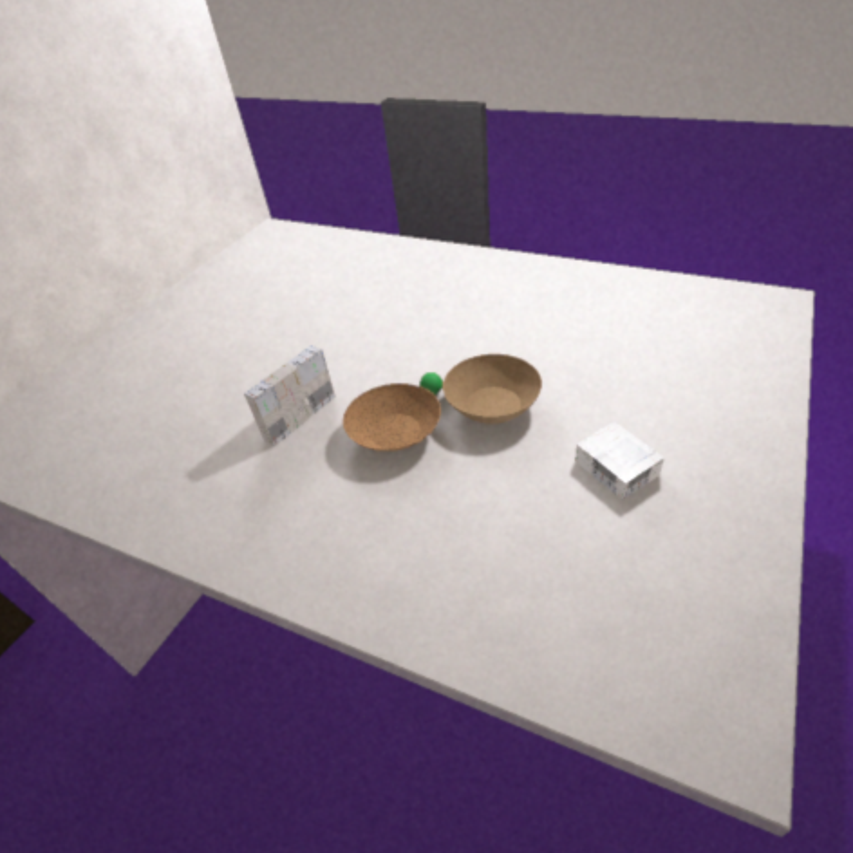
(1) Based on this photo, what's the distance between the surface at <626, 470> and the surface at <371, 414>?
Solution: 435 mm.
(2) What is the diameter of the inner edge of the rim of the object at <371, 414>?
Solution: 161 mm.
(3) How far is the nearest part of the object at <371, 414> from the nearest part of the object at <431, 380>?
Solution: 20 mm.
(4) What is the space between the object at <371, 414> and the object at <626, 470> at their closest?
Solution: 221 mm.
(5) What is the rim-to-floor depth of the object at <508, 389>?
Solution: 48 mm.
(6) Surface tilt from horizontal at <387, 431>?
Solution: 0°.
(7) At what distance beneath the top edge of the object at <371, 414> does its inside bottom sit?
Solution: 38 mm.
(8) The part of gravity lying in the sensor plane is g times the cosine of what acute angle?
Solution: 42°.
